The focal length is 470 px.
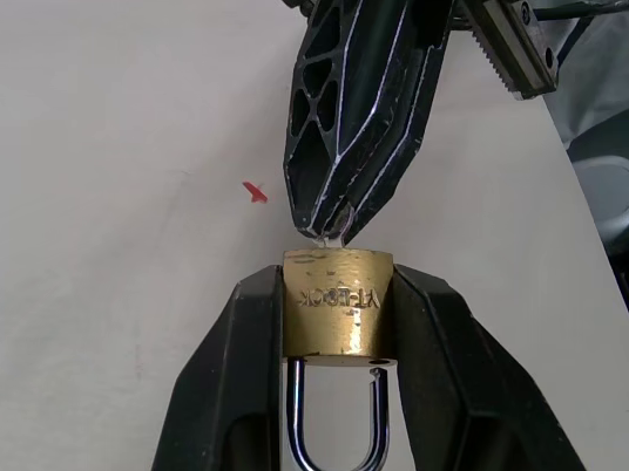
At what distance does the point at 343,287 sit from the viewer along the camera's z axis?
0.09 metres

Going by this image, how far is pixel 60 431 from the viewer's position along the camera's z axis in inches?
6.07

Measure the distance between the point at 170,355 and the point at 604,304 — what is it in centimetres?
19.3

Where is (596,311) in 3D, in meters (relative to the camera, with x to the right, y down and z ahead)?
(0.128, 0.035, 0.213)

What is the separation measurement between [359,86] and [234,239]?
126mm

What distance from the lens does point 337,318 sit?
88mm

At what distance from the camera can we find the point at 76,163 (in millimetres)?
222

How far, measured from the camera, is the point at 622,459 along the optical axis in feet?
0.59

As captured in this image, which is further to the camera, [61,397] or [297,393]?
[61,397]

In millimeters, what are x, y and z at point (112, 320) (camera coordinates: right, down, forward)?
(-81, 34, 181)

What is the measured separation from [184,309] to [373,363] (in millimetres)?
112

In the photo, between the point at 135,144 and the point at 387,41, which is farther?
the point at 135,144

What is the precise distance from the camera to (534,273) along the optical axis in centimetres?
22.2

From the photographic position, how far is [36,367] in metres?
0.17

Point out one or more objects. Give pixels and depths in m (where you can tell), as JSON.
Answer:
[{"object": "brass padlock", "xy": [335, 304], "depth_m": 0.089}, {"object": "key", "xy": [335, 241]}]

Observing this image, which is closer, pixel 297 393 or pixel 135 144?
pixel 297 393

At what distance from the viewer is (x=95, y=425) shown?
157 millimetres

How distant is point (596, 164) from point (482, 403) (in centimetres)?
41.3
